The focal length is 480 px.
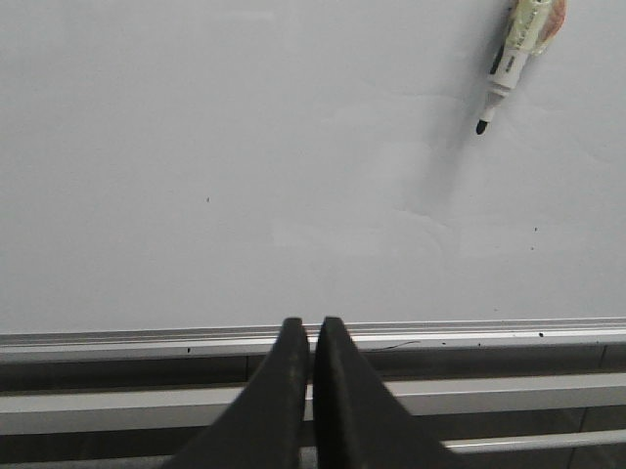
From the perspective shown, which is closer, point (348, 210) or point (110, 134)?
point (110, 134)

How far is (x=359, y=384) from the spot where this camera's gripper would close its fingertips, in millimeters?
35

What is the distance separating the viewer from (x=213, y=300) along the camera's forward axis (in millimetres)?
293

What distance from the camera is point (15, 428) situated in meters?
0.285

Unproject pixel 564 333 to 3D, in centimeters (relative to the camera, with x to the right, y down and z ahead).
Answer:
(17.1, 8.1, 33.1)

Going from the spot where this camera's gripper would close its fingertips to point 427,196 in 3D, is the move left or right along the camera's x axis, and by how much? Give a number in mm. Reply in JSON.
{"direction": "right", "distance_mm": 68}

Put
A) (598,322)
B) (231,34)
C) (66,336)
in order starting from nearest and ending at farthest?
(231,34) < (66,336) < (598,322)

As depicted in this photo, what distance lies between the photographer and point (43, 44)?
9.28 inches

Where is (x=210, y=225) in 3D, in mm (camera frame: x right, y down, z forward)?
(-59, 6, 277)

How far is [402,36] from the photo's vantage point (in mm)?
254

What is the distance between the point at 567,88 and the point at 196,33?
0.205 meters

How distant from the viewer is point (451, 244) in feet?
0.979

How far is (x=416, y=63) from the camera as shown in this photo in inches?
10.23

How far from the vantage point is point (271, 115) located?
0.853 ft

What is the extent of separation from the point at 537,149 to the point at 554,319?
4.79 inches

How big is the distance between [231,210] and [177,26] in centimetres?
9.9

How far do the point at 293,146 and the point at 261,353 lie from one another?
13.5cm

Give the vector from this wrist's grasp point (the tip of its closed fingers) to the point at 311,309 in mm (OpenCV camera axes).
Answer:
(-1, 26, 187)

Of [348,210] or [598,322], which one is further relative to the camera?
[598,322]

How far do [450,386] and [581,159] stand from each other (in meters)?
0.174

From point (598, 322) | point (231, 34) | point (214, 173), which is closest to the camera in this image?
point (231, 34)

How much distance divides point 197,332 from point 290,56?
17.4cm

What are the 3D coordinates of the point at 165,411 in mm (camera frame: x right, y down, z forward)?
(-91, 121, 298)

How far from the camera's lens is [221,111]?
0.256m

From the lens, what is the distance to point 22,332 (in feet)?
0.936

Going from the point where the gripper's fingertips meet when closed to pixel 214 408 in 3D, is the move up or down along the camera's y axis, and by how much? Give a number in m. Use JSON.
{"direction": "down", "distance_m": 0.088}

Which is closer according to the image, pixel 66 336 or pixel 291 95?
pixel 291 95
